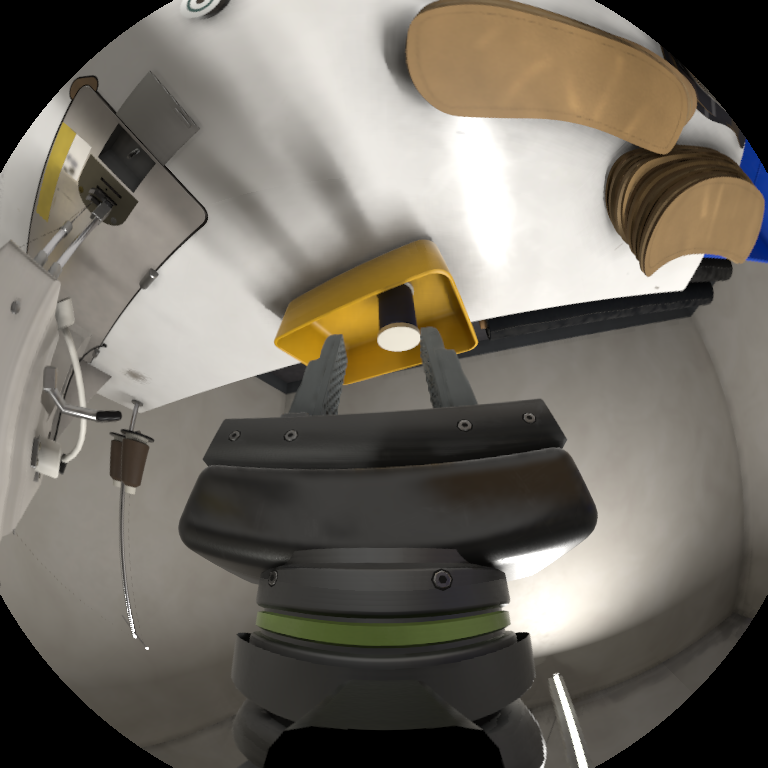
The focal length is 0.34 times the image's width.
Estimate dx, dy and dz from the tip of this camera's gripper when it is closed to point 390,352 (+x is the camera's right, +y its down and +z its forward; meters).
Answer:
(0.008, -0.009, 0.118)

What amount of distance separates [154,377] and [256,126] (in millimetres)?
458

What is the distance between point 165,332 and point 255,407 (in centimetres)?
161.3

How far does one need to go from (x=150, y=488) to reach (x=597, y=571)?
2.37 metres

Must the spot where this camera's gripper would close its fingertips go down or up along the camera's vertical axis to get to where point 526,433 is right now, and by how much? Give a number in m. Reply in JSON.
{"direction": "down", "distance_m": 0.038}

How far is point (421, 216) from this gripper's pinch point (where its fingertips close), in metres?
0.10

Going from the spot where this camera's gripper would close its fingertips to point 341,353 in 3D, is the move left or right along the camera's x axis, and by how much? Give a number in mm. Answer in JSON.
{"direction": "left", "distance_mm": 23}

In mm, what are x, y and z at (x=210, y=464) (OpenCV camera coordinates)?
(-55, 25, 68)

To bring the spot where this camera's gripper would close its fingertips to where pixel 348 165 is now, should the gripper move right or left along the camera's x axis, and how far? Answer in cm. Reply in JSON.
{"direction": "left", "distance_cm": 2.1}

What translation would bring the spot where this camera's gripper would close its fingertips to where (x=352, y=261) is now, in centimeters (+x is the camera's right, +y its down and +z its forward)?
(-2.5, -7.7, 3.9)

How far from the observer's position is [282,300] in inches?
9.30

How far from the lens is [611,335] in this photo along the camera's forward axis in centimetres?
131.7

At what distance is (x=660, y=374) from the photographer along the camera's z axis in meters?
1.07

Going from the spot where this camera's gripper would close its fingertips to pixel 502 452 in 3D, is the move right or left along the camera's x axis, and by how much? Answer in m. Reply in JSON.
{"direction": "right", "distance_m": 0.032}

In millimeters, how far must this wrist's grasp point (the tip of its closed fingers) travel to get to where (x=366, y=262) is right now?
81

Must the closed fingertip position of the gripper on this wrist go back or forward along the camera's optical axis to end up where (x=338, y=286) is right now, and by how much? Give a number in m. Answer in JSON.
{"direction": "forward", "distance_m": 0.036}

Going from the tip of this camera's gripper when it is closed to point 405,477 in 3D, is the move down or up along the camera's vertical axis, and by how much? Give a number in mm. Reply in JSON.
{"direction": "down", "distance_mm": 46}

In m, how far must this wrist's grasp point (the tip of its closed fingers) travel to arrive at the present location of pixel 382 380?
1.65

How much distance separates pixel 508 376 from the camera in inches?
59.32

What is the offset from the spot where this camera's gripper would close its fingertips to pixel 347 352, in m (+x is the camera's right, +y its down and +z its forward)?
(-0.042, -0.013, 0.146)
